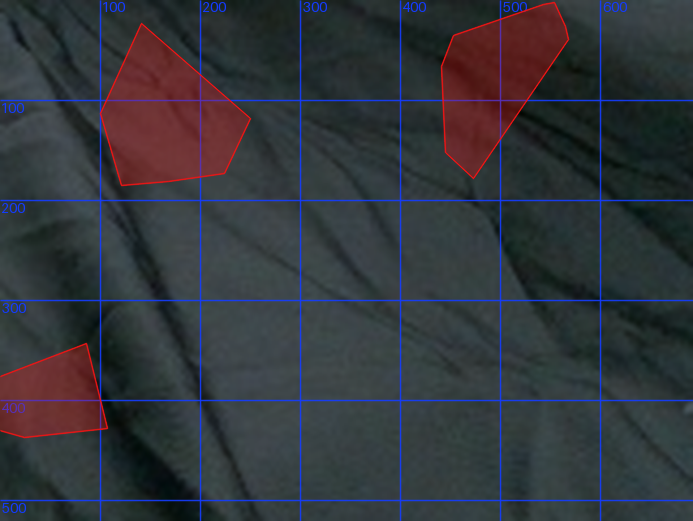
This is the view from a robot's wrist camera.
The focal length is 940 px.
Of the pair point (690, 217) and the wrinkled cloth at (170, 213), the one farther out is point (690, 217).
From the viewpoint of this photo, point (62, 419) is 16.2 cm away.
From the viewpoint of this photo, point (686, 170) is 28.1 cm away.
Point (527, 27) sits 31.0 cm from the camera.
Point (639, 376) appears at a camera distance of 21.3 cm.
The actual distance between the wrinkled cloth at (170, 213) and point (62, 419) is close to 6.0 cm.
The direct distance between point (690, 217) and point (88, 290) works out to 16.5 cm.
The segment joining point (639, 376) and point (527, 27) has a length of 13.8 cm.
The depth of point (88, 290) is 18.1 cm.
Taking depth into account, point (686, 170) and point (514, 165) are 5.8 cm apart.
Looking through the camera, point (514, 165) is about 25.4 cm away.
